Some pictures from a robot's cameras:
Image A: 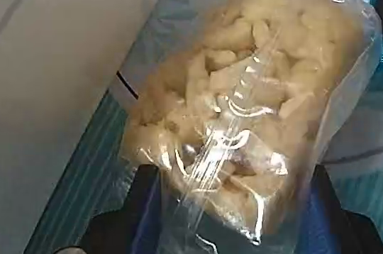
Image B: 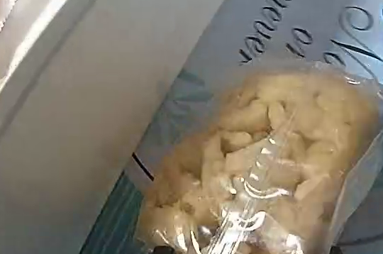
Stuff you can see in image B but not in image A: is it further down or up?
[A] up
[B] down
[A] up
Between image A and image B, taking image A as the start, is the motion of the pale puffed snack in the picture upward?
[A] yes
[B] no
[B] no
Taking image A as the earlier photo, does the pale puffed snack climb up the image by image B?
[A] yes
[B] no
[B] no
